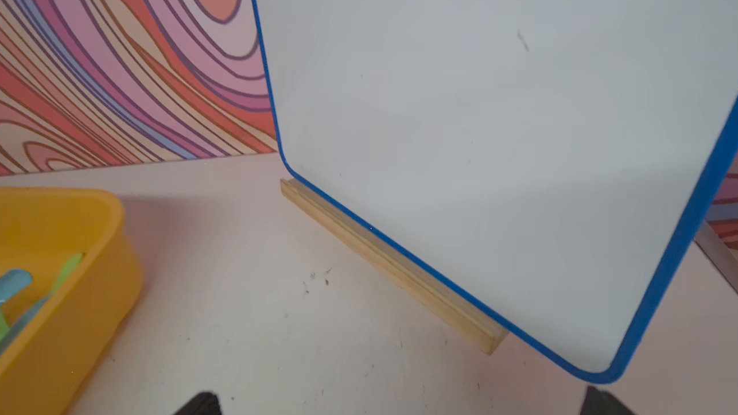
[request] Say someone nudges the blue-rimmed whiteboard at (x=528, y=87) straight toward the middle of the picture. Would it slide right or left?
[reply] left
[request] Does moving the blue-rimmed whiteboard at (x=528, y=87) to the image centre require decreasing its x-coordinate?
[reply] yes
